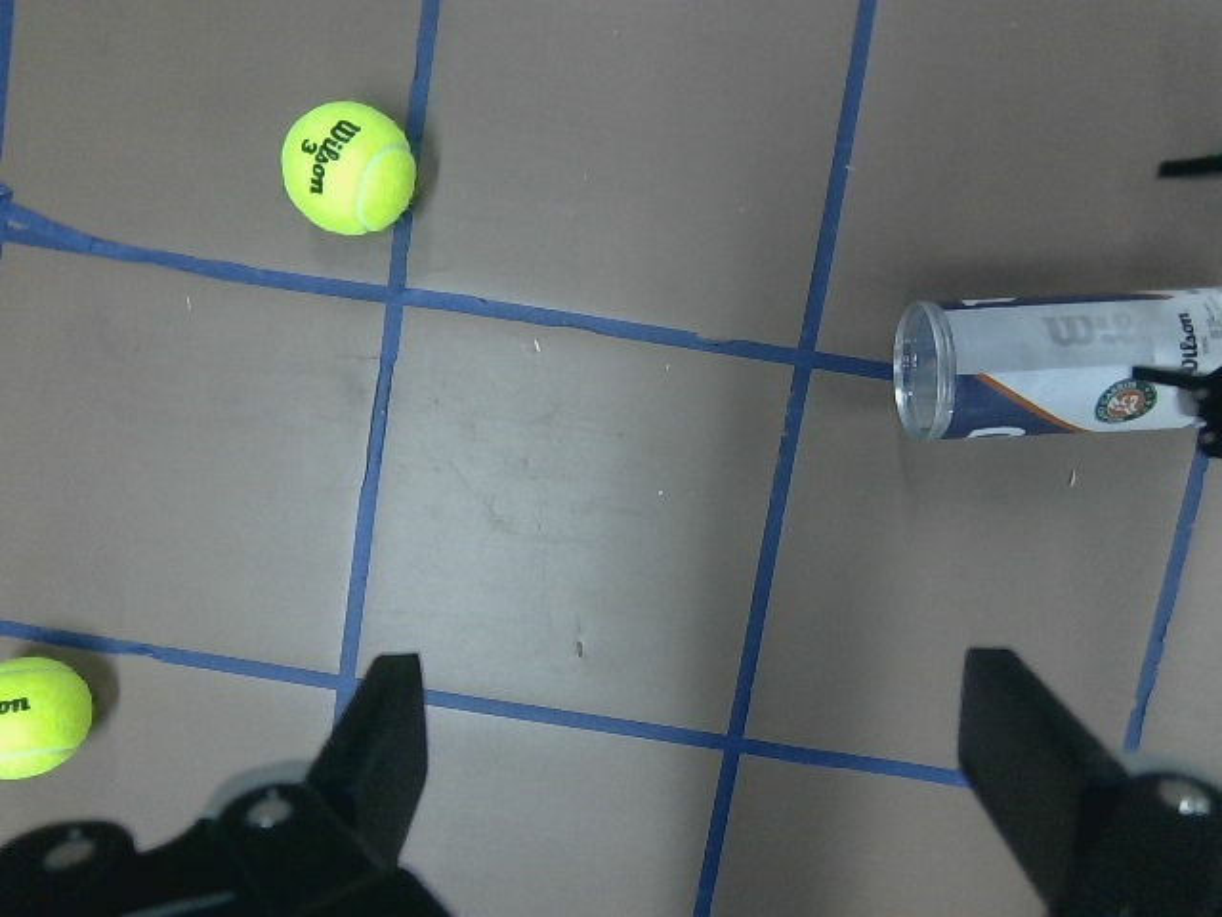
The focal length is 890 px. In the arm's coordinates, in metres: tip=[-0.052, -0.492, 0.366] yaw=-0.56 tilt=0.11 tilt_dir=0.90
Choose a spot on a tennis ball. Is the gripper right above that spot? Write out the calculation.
Tennis ball: pixel (346, 157)
Where the gripper would land: (653, 461)
Offset right in the picture ≈ -0.151 m
Offset up in the picture ≈ 0.159 m
Picture right, in the arm's axes = (cos(yaw), sin(yaw)) = (cos(-0.56), sin(-0.56)) = (0.847, -0.531)
Picture up, in the arm's axes = (-sin(yaw), cos(yaw)) = (0.531, 0.847)
Move = offset right * picture right + offset up * picture up = -0.151 * (0.847, -0.531) + 0.159 * (0.531, 0.847) = (-0.043, 0.215) m
Goal = tip + move = (-0.052, -0.492) + (-0.043, 0.215) = (-0.095, -0.277) m
Length of the move = sqrt((-0.043)^2 + 0.215^2) = 0.219 m
Lined up (within 0.02 m)? 0.219 >= 0.02, so no
